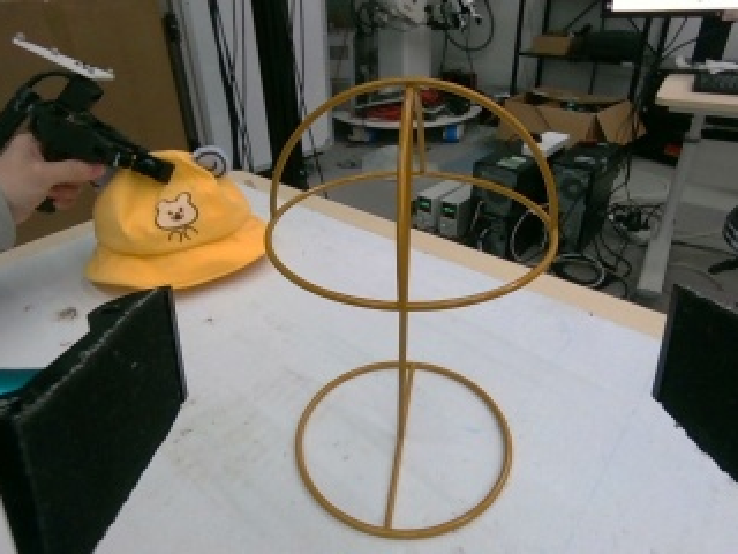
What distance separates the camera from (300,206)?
2.517 feet

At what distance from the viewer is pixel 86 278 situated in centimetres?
58.7

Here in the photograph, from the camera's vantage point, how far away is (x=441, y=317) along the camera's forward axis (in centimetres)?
50.1

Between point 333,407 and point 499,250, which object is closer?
point 333,407

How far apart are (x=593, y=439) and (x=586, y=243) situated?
163.9cm

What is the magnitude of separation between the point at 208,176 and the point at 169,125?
5.457ft

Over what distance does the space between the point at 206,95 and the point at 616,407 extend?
194.7 cm

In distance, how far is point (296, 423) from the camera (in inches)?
15.37

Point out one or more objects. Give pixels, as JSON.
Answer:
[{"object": "stand", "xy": [404, 312]}]

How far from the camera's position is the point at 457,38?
11.354ft

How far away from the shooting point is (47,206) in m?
0.532

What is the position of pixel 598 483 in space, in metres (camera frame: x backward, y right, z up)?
(-0.340, 0.156, -0.140)

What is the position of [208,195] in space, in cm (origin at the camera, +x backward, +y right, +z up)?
(-54.8, -17.6, 9.0)

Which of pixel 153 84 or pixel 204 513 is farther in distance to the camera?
pixel 153 84

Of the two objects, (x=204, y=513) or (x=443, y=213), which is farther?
(x=443, y=213)

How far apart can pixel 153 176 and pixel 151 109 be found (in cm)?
163.3

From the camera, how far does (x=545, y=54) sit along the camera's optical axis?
113.98 inches

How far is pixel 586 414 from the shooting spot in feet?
1.280
